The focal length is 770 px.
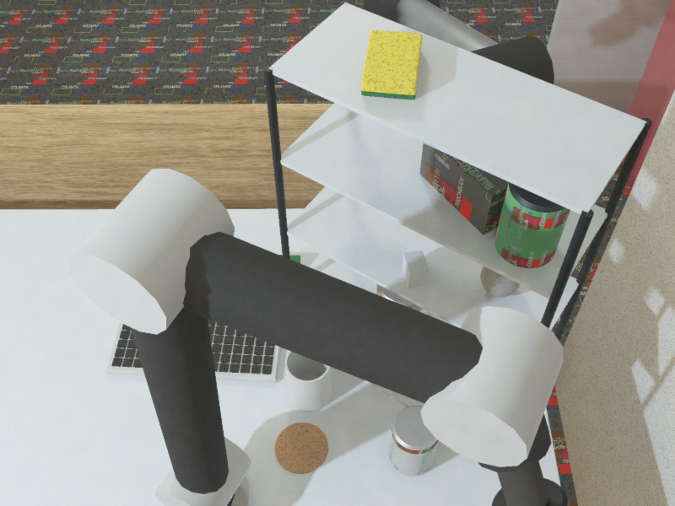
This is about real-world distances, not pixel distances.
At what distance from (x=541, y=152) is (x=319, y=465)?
0.666 m

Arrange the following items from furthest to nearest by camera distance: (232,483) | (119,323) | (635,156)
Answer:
(119,323), (232,483), (635,156)

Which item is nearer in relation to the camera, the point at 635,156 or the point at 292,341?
the point at 292,341

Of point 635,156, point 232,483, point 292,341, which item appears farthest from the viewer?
point 232,483

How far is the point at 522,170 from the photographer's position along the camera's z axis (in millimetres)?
810

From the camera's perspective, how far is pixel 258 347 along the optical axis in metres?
1.369

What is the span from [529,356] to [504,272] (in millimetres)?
252

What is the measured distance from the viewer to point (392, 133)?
3.497 ft

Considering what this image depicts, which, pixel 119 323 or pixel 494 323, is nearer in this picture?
pixel 494 323

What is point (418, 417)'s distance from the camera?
3.873ft

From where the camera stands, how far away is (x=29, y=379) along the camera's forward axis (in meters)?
1.349

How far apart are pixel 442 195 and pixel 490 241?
0.093 meters

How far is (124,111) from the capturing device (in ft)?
5.297

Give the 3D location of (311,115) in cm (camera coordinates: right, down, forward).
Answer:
(-5.4, -29.2, 162.1)

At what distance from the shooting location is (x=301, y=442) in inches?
49.99

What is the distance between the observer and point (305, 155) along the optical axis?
104.0cm

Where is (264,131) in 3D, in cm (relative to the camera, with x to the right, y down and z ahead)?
(-15.8, -26.4, 165.7)

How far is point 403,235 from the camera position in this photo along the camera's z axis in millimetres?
1148

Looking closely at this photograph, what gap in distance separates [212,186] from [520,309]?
37.09 inches

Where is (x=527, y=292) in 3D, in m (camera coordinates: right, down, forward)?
(0.269, 0.055, 1.083)

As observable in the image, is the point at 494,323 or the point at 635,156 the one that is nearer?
the point at 494,323

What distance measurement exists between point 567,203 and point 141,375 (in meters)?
0.855

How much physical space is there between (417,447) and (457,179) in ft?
1.437
